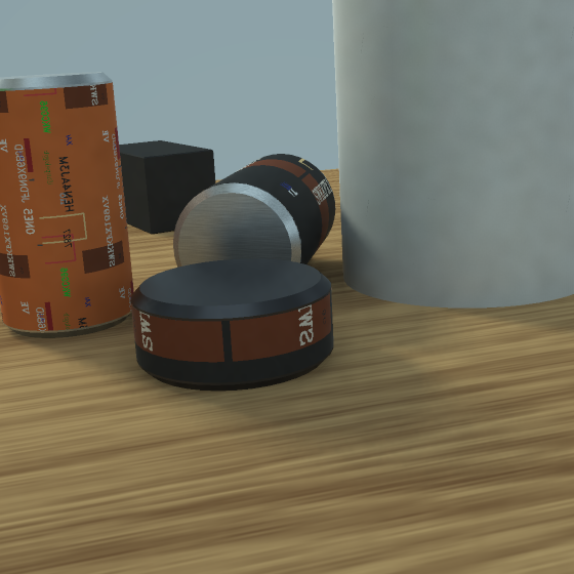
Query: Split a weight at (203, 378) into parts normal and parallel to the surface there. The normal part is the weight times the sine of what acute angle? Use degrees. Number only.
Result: 1
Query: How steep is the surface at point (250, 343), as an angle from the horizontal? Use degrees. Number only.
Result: 90
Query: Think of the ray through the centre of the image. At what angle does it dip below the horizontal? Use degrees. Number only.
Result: 15
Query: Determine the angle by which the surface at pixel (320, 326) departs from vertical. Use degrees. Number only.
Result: 0
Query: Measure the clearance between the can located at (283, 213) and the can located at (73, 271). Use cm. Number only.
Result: 2.2
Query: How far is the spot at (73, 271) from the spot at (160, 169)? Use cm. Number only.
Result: 24.8
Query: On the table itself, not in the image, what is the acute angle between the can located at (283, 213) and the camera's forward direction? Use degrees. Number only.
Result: 12
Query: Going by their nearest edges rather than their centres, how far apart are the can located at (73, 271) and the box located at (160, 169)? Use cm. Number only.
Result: 17.8
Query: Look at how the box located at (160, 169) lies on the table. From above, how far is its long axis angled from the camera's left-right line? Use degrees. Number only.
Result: 61
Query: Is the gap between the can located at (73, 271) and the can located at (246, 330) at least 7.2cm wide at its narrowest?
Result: no
